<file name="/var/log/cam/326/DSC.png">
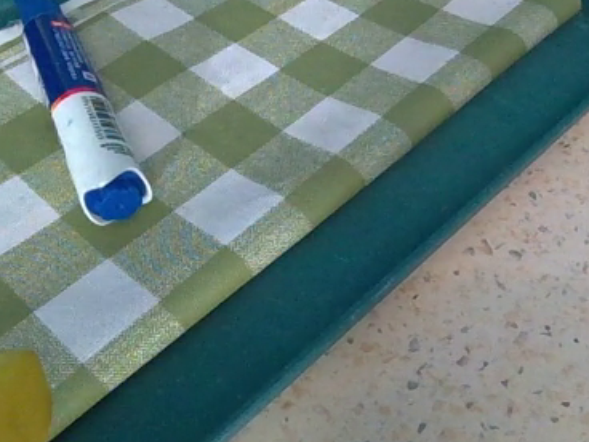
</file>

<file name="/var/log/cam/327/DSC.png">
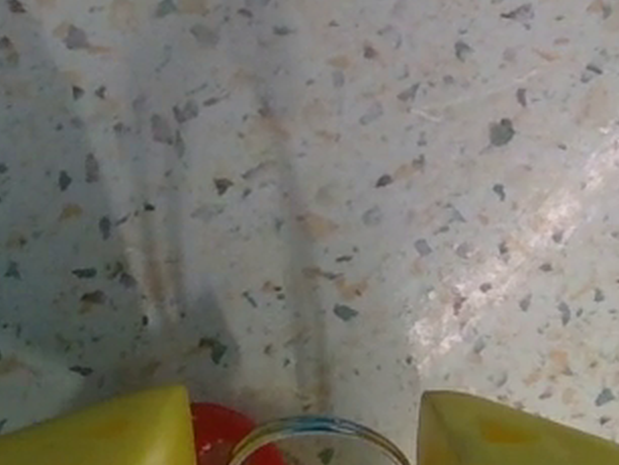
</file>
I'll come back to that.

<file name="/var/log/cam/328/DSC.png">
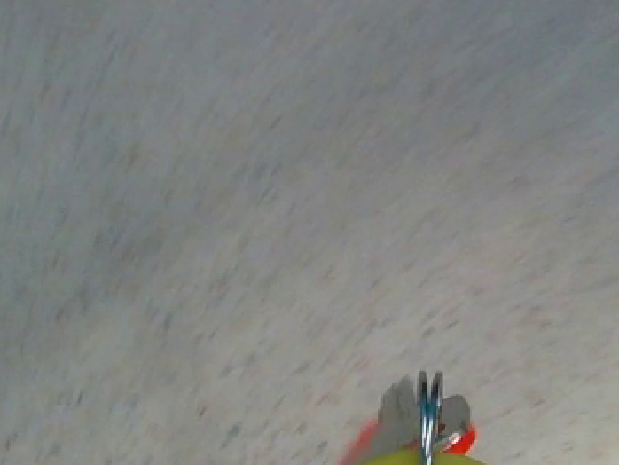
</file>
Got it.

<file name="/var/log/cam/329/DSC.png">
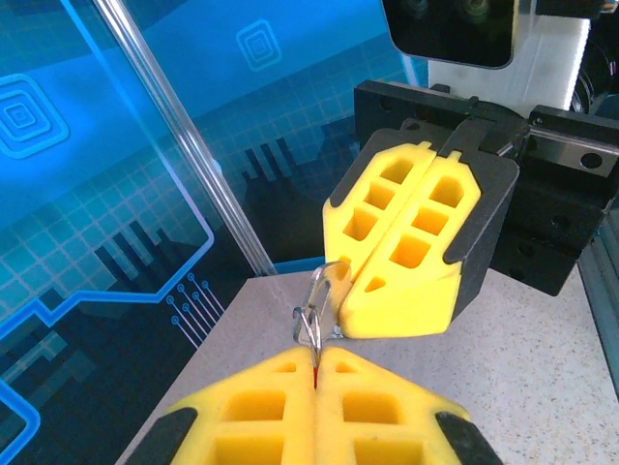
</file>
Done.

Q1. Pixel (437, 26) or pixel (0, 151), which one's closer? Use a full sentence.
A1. Of pixel (0, 151) and pixel (437, 26), the one in front from the camera's view is pixel (437, 26).

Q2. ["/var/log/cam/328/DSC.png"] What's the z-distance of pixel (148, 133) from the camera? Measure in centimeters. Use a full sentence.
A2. From where the picture was taken, pixel (148, 133) is about 35.4 centimeters away.

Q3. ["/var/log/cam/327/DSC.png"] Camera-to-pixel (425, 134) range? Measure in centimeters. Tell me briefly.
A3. Pixel (425, 134) is at a depth of 9.9 centimeters.

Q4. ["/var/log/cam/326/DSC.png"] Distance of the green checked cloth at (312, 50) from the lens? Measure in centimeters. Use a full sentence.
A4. The estimated depth of the green checked cloth at (312, 50) from the camera is 24.4 centimeters.

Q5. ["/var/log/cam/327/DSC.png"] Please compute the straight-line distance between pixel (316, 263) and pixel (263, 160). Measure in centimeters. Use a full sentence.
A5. A straight line from pixel (316, 263) to pixel (263, 160) would be 1.5 centimeters long.

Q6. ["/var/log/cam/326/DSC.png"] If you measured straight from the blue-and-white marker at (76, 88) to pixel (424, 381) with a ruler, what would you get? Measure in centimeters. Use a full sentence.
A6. The estimated distance from pixel (424, 381) to the blue-and-white marker at (76, 88) is 14.4 centimeters.

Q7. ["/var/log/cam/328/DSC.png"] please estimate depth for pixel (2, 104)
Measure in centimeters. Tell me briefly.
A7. The depth at pixel (2, 104) is 35.7 centimeters.

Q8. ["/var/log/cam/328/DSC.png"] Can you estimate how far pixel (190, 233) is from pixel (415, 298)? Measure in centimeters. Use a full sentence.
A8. In the real scene, pixel (415, 298) and pixel (190, 233) are separated by 11.1 centimeters, point to point.

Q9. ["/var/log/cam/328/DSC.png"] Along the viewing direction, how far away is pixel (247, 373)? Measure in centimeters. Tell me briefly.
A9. The camera is separated from pixel (247, 373) by 31.6 centimeters.

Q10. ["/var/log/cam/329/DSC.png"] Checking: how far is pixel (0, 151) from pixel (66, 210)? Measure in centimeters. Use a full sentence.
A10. A string stretched from pixel (0, 151) to pixel (66, 210) would measure 12.1 centimeters.

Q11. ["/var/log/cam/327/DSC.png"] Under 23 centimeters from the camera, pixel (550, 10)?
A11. yes

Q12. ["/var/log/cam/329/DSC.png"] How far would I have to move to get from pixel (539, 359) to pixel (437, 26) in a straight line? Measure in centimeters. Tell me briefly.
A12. The estimated distance from pixel (437, 26) to pixel (539, 359) is 48.8 centimeters.

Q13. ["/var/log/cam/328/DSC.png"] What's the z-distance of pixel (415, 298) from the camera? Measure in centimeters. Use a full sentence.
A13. The estimated depth of pixel (415, 298) from the camera is 32.7 centimeters.

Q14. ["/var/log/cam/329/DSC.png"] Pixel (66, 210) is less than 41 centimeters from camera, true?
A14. no

